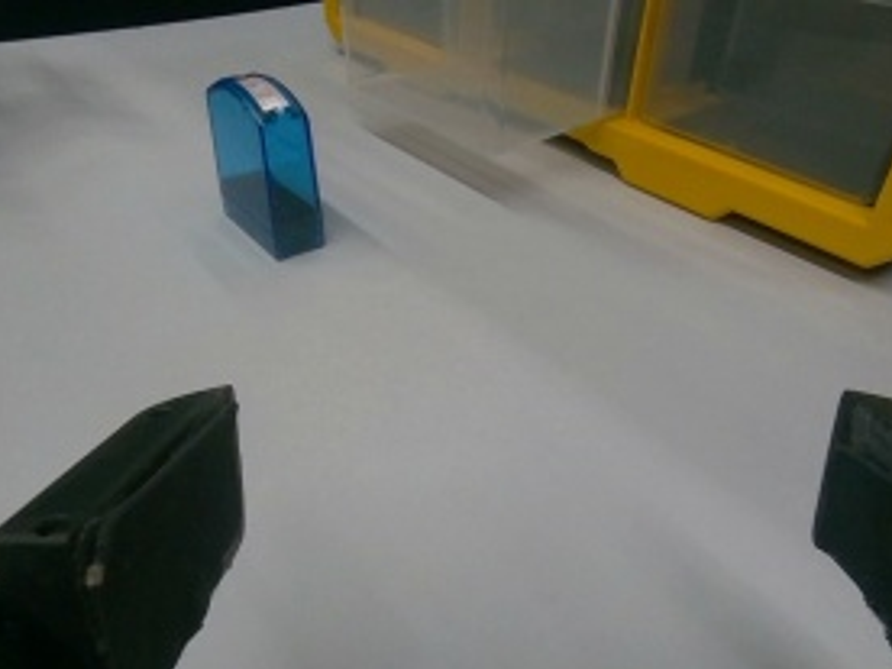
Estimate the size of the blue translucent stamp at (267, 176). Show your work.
True span ≈ 6.4 cm
Edge pixels: (252, 77), (279, 256)
Span in the image = √((279 − 252)² + (256 − 77)²) = 181 px
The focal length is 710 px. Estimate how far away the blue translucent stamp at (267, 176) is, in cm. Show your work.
Depth = focal length × true span / span in the image = 710 × 6.4 / 181 = 25.1 cm
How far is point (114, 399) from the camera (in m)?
0.209
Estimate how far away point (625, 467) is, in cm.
19.2
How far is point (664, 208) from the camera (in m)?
0.312
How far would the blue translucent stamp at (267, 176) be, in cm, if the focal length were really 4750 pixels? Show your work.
Depth = focal length × true span / span in the image = 4750 × 6.4 / 181 = 168.0 cm
